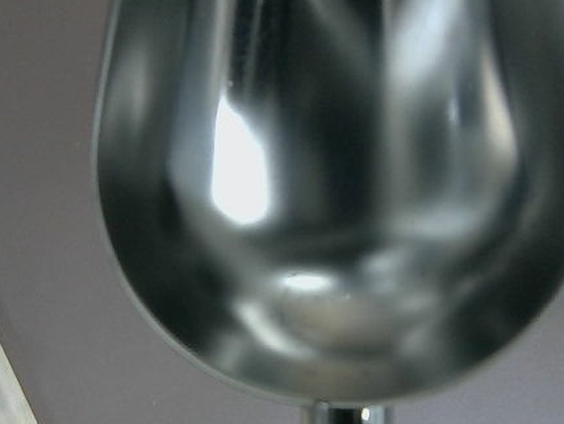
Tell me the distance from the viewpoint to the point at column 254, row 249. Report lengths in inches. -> 4.4 inches
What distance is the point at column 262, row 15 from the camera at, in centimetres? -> 12.5 centimetres
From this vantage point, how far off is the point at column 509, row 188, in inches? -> 4.5 inches
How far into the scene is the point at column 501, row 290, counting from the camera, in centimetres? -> 10.8 centimetres
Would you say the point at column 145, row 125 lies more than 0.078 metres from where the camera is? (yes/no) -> yes
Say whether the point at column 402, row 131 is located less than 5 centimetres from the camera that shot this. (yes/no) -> no
